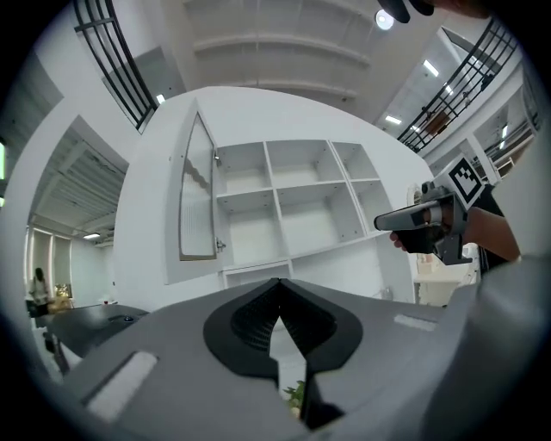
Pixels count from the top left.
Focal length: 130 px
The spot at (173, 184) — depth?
About 25.9 centimeters.

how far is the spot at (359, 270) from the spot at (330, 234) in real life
About 32.7 centimeters.

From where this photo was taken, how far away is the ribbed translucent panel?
About 37.9 centimeters.

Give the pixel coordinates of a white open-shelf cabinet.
(296, 202)

